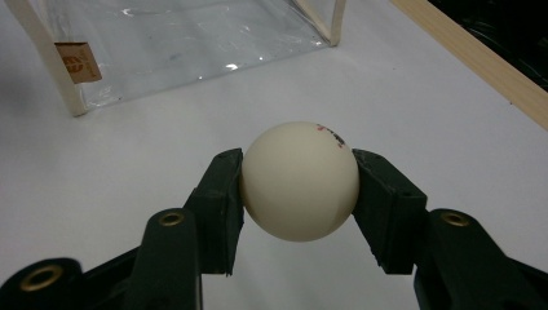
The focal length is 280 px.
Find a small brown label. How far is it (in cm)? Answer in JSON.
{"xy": [75, 51], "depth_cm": 17.4}
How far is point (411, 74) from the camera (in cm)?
28.1
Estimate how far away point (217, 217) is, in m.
0.070
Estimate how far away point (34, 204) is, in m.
0.172
